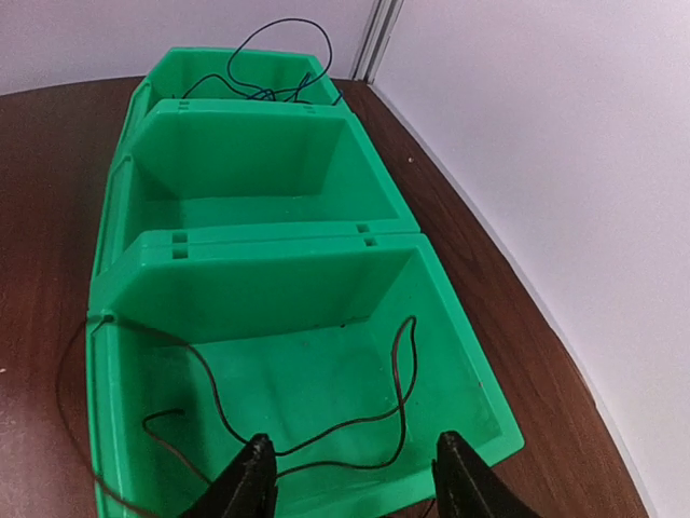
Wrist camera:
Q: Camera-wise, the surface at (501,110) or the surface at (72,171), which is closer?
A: the surface at (72,171)
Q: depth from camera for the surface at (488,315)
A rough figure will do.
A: 282 mm
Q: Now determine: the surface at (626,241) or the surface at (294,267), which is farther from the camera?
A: the surface at (626,241)
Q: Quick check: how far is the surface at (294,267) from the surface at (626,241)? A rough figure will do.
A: 277 mm
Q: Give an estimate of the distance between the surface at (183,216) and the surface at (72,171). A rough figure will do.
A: 125 mm
